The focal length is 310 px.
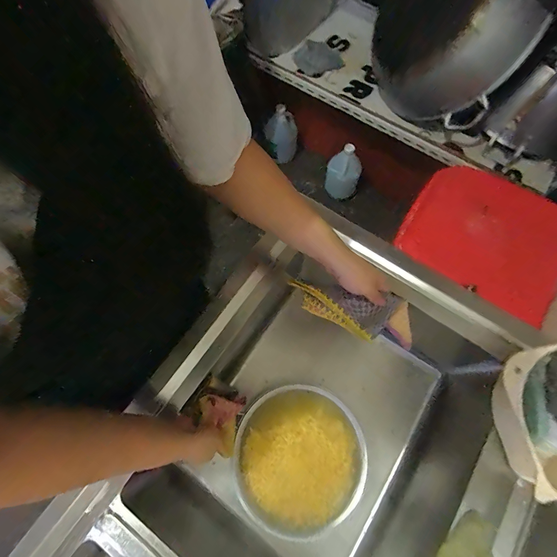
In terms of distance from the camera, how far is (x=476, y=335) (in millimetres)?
519

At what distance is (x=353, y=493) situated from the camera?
0.564 metres

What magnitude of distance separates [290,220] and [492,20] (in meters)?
0.809

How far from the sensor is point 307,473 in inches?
22.88

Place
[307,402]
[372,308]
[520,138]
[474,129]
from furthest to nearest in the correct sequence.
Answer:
[474,129]
[520,138]
[307,402]
[372,308]

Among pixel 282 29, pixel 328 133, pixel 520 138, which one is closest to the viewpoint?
pixel 520 138

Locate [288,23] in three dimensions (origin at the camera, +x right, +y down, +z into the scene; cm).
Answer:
(3.8, -97.9, 119.2)

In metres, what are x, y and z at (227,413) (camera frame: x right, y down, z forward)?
(-0.086, 0.226, 0.520)

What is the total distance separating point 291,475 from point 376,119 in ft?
3.631

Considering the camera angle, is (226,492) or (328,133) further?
(328,133)

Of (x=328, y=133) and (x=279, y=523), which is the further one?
(x=328, y=133)

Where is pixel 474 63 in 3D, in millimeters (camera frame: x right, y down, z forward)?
(537, -590, 851)

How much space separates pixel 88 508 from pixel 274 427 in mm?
308

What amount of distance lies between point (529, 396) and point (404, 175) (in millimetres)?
942

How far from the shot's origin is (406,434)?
2.204ft

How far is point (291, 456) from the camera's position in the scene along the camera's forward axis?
58.7 cm

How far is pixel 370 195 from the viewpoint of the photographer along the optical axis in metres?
1.438

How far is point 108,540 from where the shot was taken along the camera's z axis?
420 millimetres

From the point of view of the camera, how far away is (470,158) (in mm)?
1032

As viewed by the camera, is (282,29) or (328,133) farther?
(328,133)

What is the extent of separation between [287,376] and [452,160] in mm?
888

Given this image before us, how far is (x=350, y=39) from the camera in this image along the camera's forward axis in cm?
122.4

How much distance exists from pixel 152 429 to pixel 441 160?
3.752ft
